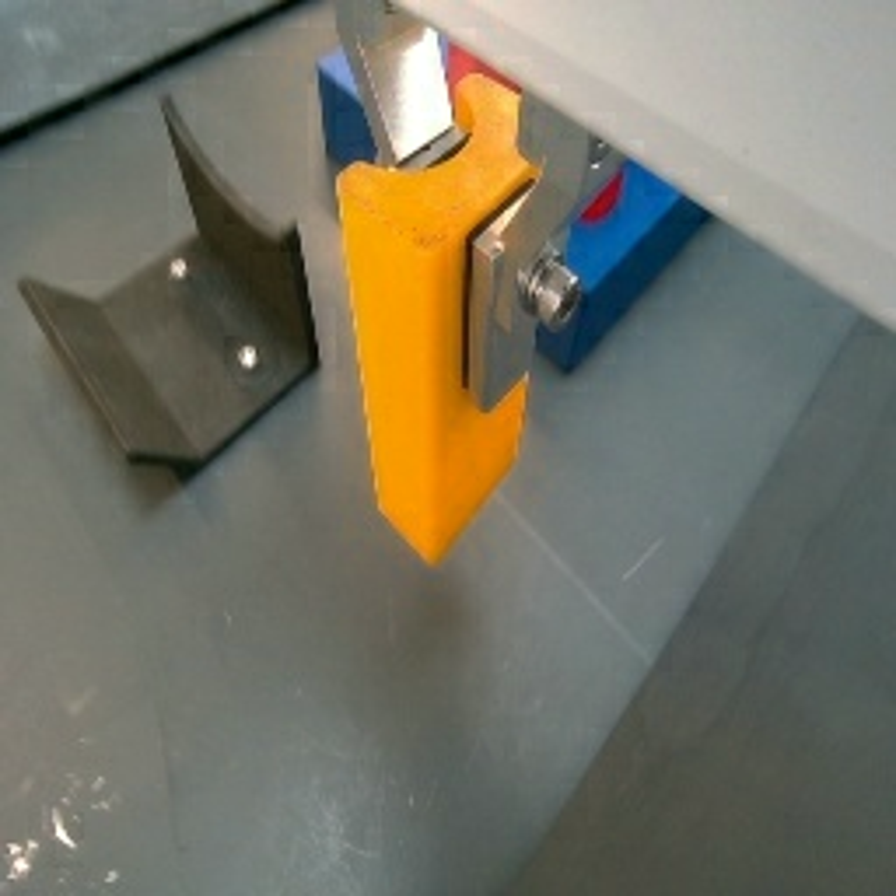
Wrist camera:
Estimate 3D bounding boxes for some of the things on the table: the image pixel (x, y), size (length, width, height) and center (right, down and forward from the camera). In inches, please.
black plastic bracket: [194, 348], [4.7, 4.1, 2.4], [-5.9, -2.2, 11.3] in

